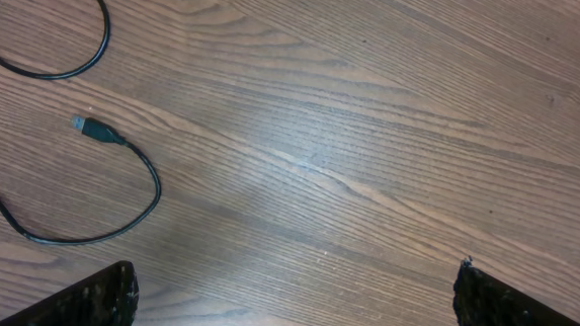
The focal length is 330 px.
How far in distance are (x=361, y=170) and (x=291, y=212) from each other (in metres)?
0.090

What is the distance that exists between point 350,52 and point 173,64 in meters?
0.186

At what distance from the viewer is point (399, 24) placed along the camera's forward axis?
0.372 m

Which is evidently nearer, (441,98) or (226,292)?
(226,292)

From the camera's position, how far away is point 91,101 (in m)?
0.314

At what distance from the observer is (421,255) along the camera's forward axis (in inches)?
14.64

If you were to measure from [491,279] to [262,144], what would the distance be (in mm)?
278

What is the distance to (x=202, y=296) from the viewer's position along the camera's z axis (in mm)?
329

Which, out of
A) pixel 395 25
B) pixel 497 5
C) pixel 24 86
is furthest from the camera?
pixel 497 5

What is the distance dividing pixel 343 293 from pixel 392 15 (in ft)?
1.034

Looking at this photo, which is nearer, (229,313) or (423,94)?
(229,313)

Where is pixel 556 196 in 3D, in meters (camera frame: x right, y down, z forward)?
(0.342, 0.044, 0.407)

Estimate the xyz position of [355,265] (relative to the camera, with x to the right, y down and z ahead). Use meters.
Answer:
(0.073, 0.113, 0.358)

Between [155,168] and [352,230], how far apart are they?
0.213 m

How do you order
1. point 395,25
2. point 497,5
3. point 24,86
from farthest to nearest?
point 497,5
point 395,25
point 24,86

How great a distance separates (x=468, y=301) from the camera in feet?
0.287

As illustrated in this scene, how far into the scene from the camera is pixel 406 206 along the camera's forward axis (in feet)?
1.212

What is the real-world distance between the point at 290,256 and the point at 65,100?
26.3 cm

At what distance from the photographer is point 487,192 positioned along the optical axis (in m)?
0.389

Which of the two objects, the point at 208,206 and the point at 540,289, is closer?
the point at 208,206

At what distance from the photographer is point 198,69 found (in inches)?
13.08

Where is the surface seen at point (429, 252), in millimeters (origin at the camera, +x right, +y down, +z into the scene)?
(162, 104, 374)

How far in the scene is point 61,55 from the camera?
0.311 metres
